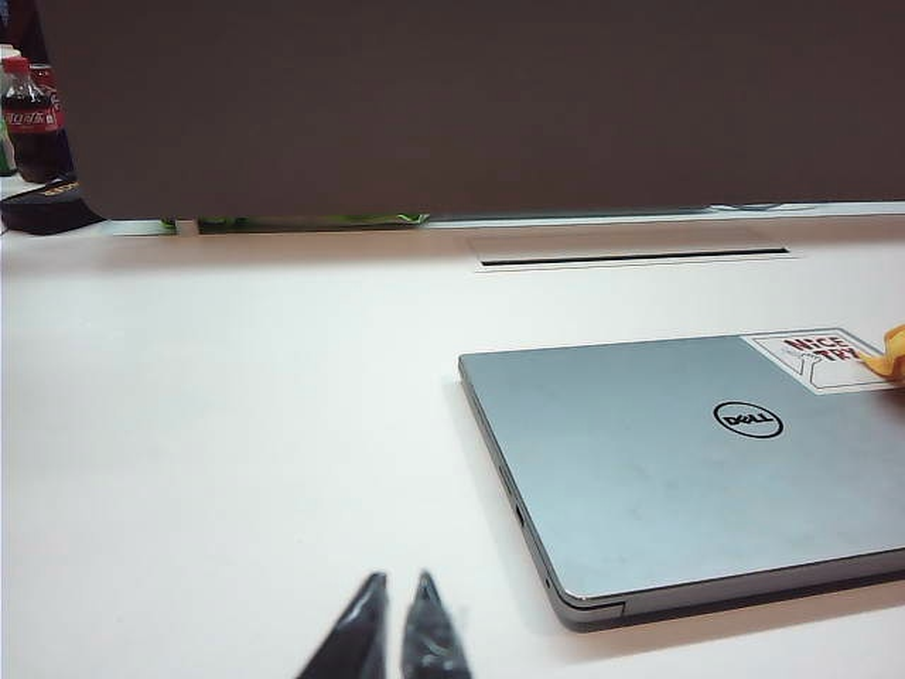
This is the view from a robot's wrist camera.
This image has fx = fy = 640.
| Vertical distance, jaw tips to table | 0.164 m |
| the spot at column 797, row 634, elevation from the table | 0.000 m |
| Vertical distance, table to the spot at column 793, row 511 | 0.021 m |
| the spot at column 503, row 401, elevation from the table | 0.020 m |
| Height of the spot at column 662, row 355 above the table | 0.020 m |
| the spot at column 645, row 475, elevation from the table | 0.020 m |
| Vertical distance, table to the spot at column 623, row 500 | 0.020 m |
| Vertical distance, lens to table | 0.242 m |
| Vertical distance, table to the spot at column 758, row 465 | 0.020 m |
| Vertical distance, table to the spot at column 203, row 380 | 0.000 m |
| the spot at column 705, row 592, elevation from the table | 0.016 m |
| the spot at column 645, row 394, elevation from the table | 0.020 m |
